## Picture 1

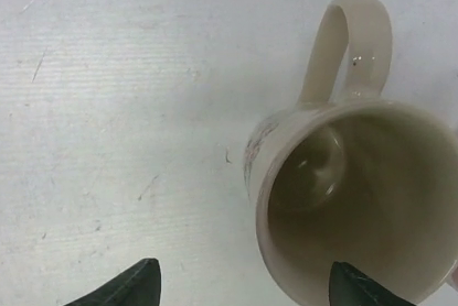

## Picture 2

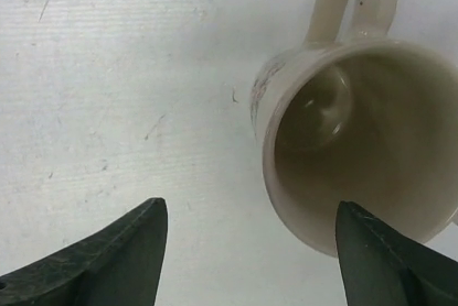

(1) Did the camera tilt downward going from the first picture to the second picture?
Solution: Yes.
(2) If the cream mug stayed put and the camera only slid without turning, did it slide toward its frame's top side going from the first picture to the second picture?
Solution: No.
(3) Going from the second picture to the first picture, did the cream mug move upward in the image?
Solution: No.
